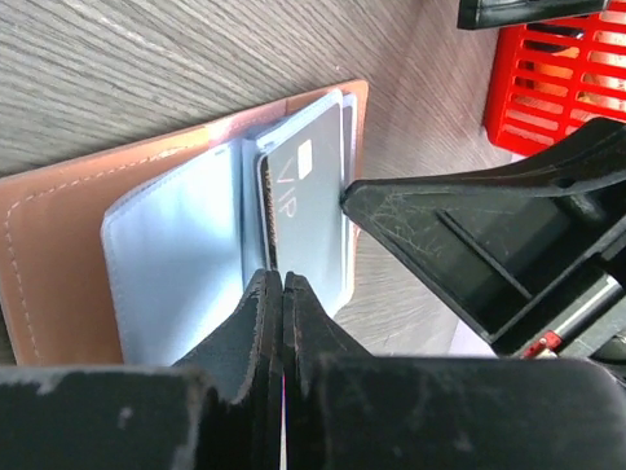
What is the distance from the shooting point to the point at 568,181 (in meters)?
0.19

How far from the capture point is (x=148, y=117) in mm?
117

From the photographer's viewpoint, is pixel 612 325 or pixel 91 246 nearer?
pixel 91 246

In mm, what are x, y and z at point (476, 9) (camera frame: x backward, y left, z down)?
(-220, -71, -98)

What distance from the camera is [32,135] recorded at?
0.306 ft

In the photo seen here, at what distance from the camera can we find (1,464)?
0.03 m

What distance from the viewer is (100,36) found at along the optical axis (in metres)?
0.10

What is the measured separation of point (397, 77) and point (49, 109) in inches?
7.37

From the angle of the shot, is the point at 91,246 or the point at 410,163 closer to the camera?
the point at 91,246

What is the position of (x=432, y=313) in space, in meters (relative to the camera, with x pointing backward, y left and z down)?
(-0.525, -0.122, 0.080)

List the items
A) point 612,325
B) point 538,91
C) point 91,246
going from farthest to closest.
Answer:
point 538,91, point 612,325, point 91,246

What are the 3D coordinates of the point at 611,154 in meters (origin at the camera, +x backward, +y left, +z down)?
(-0.190, -0.110, -0.030)

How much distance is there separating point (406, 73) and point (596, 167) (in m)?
0.11

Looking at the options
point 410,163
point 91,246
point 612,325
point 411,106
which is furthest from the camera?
point 410,163

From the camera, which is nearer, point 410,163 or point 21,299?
point 21,299

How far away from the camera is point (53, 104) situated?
0.312ft

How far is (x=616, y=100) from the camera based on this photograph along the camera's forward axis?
1.306 ft

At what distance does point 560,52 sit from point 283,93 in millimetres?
332

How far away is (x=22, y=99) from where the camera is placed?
89 millimetres

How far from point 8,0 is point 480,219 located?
0.17 meters

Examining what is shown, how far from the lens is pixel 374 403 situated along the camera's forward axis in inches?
1.31

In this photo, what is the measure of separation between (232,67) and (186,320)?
0.07 metres

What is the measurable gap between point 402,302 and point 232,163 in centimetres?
28.0
